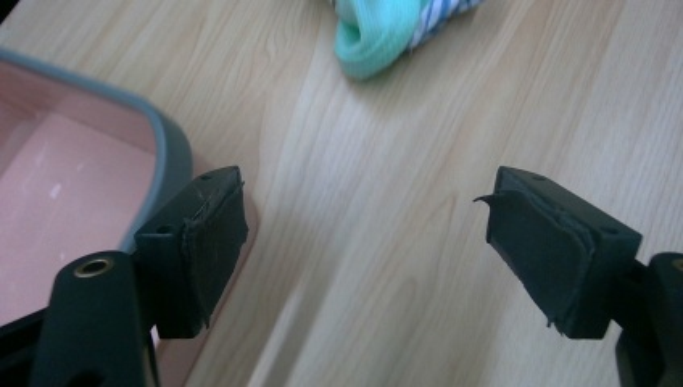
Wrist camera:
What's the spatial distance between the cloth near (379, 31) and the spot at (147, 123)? About 12.1 cm
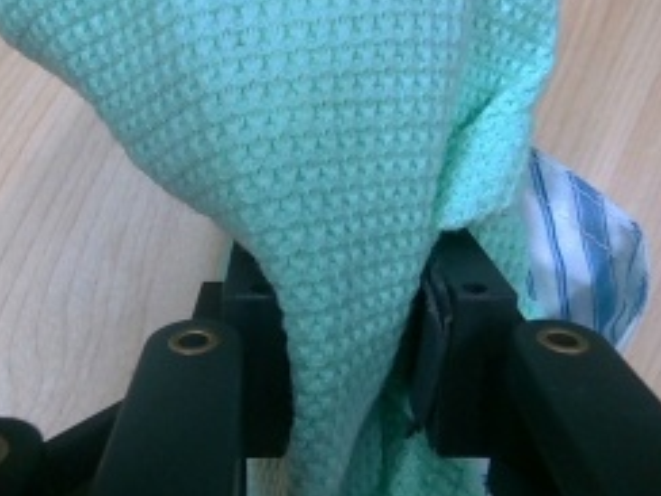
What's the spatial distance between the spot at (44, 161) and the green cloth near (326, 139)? About 11.4 cm
